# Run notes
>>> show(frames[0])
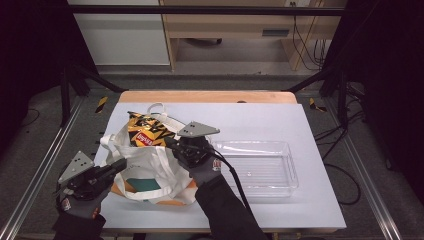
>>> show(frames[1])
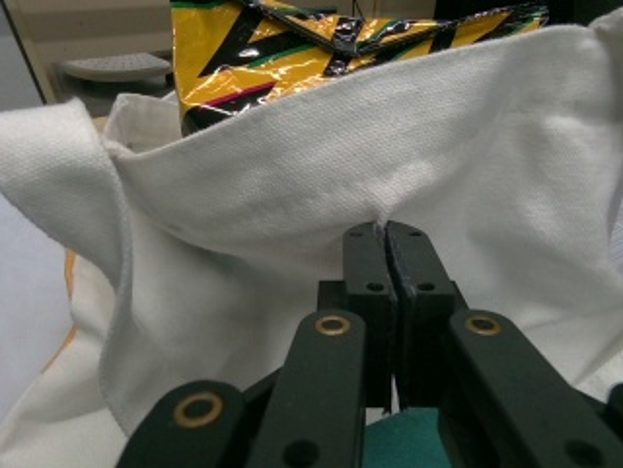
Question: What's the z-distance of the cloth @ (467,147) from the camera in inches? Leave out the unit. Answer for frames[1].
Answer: 5.1

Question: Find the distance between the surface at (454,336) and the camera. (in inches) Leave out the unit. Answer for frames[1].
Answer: 2.6

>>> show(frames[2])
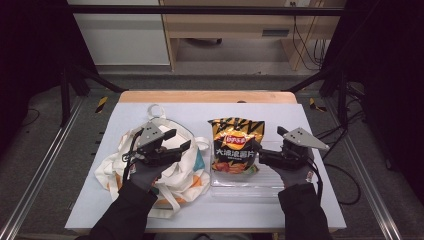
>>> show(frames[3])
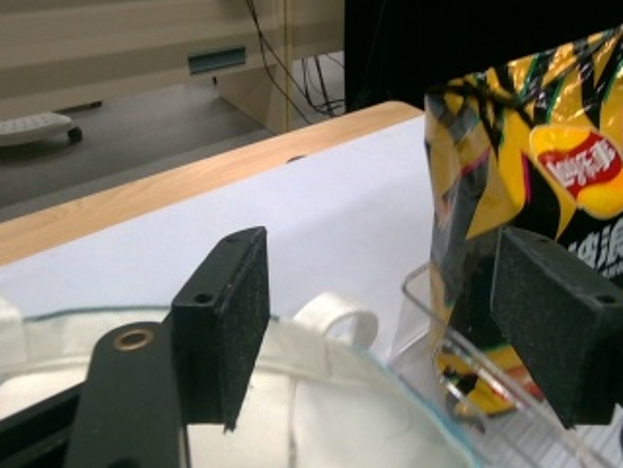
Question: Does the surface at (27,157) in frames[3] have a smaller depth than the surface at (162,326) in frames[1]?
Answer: No

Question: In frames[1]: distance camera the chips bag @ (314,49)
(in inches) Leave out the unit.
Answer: 7.5

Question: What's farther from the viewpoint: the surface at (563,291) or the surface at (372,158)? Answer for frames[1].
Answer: surface at (563,291)

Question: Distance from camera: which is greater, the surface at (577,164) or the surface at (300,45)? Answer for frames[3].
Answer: surface at (300,45)

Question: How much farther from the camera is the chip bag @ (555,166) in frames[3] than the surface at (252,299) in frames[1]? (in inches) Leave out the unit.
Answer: 1.0

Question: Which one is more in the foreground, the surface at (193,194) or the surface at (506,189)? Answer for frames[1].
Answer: surface at (193,194)

